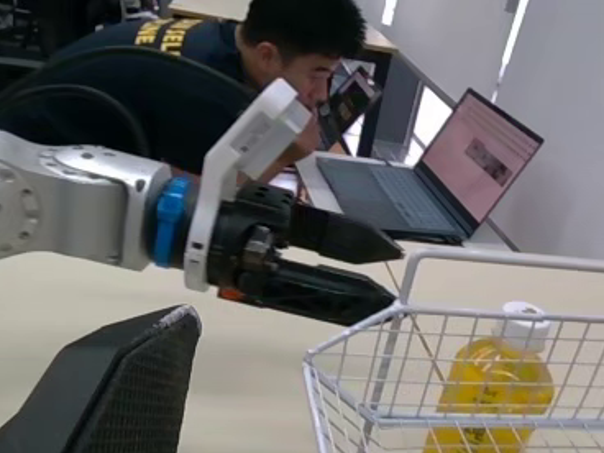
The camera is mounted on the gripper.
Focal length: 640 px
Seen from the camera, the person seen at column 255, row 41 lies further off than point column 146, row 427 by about 976 mm.
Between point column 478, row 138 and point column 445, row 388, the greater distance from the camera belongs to point column 478, row 138.
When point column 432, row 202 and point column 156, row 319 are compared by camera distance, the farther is point column 432, row 202.
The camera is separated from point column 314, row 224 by 374 mm.
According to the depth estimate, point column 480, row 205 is 1166 mm from the camera.
